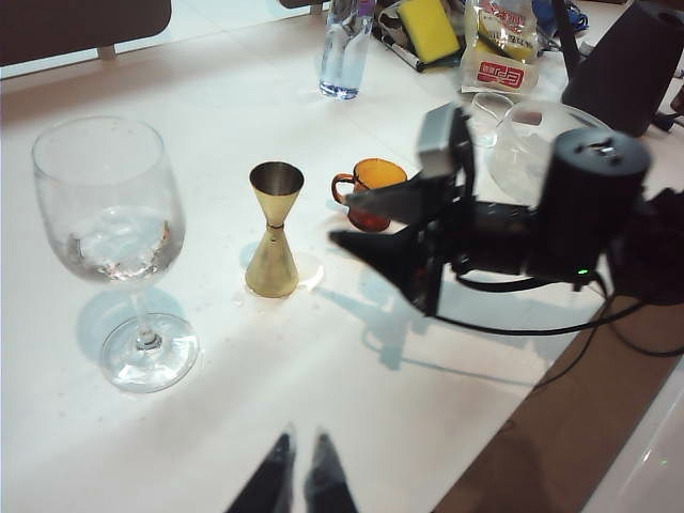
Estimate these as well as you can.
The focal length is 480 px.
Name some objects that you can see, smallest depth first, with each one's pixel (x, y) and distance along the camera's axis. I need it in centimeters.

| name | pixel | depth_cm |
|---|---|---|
| clear wine glass | [112, 214] | 26.3 |
| gold metal jigger | [271, 271] | 44.5 |
| clear plastic bottle | [350, 22] | 63.4 |
| plastic food package | [501, 37] | 75.7 |
| yellow sponge | [431, 33] | 80.3 |

